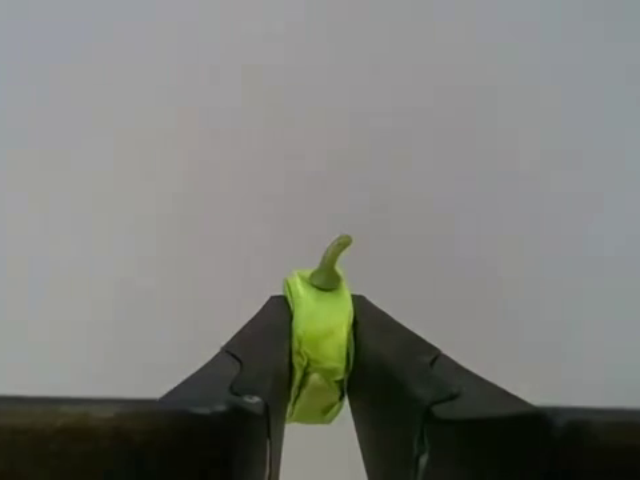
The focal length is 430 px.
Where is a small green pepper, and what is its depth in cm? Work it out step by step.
Pixel: (319, 339)
Endpoints: (292, 330), (352, 329)
Size in pixels = √((352 − 292)² + (330 − 329)²) = 60 px
Actual size ≈ 1.3 cm
Distance from the camera = focal length × actual size ÷ size in pixels = 430 × 1.3 ÷ 60 = 9.3 cm
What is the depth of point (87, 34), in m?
0.190
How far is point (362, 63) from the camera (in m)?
0.182
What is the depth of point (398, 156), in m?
0.186
